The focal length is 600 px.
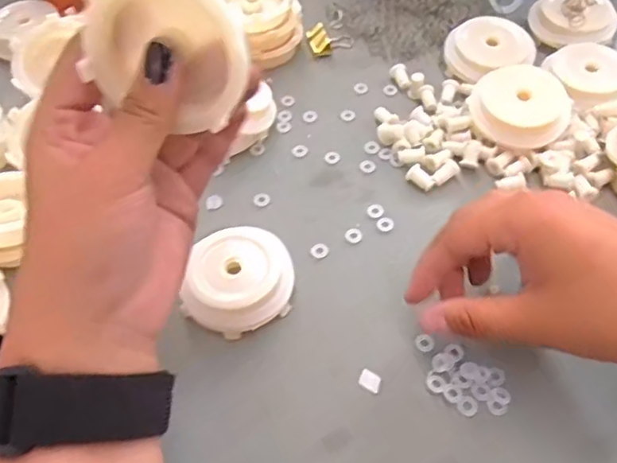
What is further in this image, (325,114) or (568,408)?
(325,114)

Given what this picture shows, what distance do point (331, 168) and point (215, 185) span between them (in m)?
0.072

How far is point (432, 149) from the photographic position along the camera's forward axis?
36.7 cm

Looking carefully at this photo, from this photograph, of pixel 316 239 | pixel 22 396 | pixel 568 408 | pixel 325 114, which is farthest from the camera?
pixel 325 114

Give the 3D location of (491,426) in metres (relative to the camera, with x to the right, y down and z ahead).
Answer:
(0.083, 0.088, 0.273)

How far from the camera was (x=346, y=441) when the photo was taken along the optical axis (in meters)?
0.273

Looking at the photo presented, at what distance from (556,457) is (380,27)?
12.31 inches

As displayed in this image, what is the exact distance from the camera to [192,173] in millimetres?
259

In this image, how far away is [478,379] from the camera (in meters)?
0.285

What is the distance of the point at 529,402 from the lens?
0.277m

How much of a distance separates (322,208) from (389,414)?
12.7 centimetres

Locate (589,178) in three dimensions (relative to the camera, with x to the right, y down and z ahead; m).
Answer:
(0.162, -0.031, 0.347)

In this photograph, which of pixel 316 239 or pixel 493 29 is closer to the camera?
pixel 316 239

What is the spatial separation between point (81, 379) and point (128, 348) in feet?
0.067

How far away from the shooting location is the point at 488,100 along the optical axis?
14.12 inches

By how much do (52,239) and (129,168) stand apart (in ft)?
0.116

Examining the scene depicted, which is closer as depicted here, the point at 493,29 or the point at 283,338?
the point at 283,338

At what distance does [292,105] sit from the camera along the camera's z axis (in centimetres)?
40.4

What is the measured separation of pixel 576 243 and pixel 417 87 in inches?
7.72

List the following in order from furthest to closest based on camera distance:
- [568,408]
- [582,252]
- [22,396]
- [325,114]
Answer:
[325,114]
[568,408]
[582,252]
[22,396]

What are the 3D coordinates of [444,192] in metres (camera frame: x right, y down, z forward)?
(0.081, -0.023, 0.356)

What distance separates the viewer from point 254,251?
316 mm

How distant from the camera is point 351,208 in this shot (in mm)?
351
